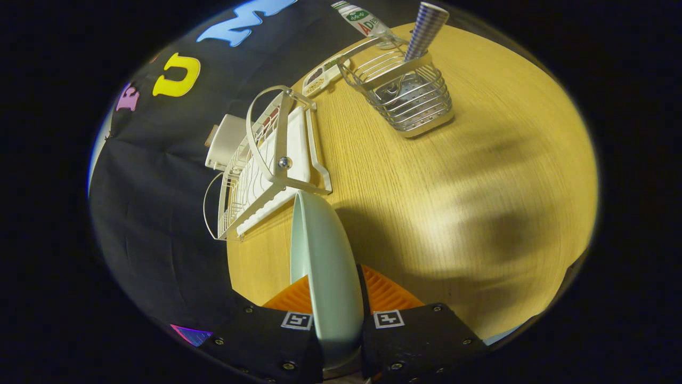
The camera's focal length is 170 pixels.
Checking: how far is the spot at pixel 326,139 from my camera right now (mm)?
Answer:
Measured from the camera, the spot at pixel 326,139 is 272 mm away.
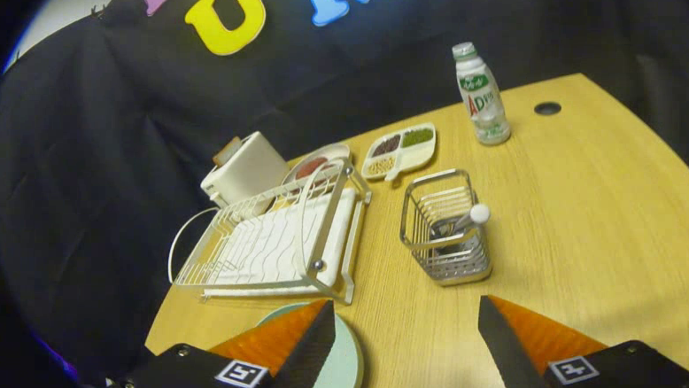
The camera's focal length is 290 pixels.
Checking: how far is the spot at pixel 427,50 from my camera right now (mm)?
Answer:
Measured from the camera, the spot at pixel 427,50 is 645 mm away.
